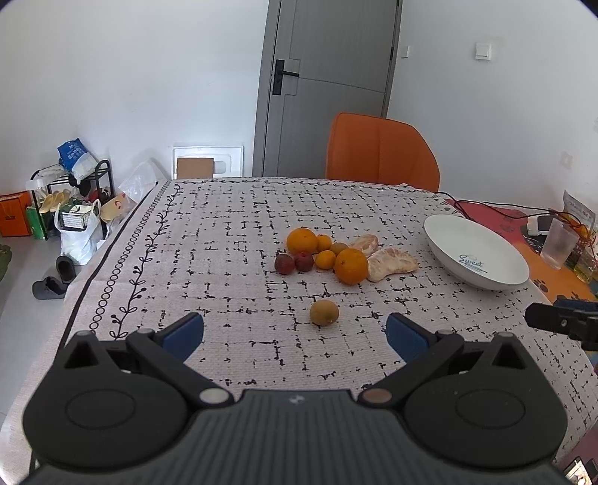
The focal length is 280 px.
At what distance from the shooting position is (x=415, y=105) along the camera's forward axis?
1.40 meters

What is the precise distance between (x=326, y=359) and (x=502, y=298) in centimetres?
29.9

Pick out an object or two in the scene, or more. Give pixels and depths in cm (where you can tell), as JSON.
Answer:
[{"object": "orange chair", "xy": [381, 153], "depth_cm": 92.0}, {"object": "shoe rack", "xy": [99, 173], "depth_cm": 144.7}, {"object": "glass", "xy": [558, 243]}, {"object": "brown kiwi", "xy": [324, 312], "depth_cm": 26.0}]

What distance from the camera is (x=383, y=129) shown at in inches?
35.68

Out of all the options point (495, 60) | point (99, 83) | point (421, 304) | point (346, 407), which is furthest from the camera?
point (99, 83)

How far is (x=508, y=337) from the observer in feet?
0.24

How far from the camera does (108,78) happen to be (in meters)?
1.21

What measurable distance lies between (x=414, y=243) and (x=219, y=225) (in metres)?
0.31

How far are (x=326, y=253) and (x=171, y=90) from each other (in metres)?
1.65

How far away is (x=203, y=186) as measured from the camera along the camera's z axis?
535 mm

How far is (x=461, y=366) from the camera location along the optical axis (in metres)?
0.08

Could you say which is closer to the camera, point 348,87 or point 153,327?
point 153,327

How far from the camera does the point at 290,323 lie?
0.27 metres

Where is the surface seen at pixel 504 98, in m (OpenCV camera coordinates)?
(0.855, -0.622, 0.778)

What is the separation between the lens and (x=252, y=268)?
33.2 cm

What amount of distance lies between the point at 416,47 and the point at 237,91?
3.788 feet

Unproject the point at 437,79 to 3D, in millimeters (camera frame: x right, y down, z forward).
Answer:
(764, -922, 1161)

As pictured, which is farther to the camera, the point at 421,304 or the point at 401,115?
the point at 401,115
